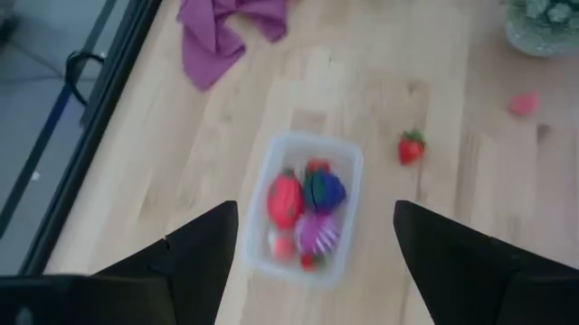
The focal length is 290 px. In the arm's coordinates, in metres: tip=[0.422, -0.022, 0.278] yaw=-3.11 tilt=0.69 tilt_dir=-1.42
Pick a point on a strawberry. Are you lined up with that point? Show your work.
Strawberry: at (411, 144)
Where the gripper would land, going straight down: (324, 251)
Gap right in the picture ≈ 0.115 m
Gap up in the picture ≈ 0.128 m
Picture right, in the arm's axes = (cos(yaw), sin(yaw)) = (cos(-3.11), sin(-3.11)) = (-1.000, -0.032)
Picture up, in the arm's axes = (-sin(yaw), cos(yaw)) = (0.032, -1.000)
Move = gap right * picture right + gap up * picture up = 0.115 * (-1.000, -0.032) + 0.128 * (0.032, -1.000) = (-0.111, -0.132) m
Goal = tip + move = (0.422, -0.022) + (-0.111, -0.132) = (0.311, -0.154) m
Length of the move = sqrt((-0.111)^2 + (-0.132)^2) = 0.172 m
Lined up (within 0.02 m)? 0.172 >= 0.02, so no
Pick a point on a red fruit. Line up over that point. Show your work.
Red fruit: at (284, 194)
Where the gripper would land, going straight down: (324, 251)
Gap right in the picture ≈ -0.044 m
Gap up in the picture ≈ 0.065 m
Picture right, in the arm's axes = (cos(yaw), sin(yaw)) = (cos(-3.11), sin(-3.11)) = (-1.000, -0.032)
Picture up, in the arm's axes = (-sin(yaw), cos(yaw)) = (0.032, -1.000)
Move = gap right * picture right + gap up * picture up = -0.044 * (-1.000, -0.032) + 0.065 * (0.032, -1.000) = (0.046, -0.064) m
Goal = tip + move = (0.422, -0.022) + (0.046, -0.064) = (0.468, -0.086) m
Length of the move = sqrt(0.046^2 + (-0.064)^2) = 0.079 m
Already lined up (within 0.02 m)? 0.079 >= 0.02, so no
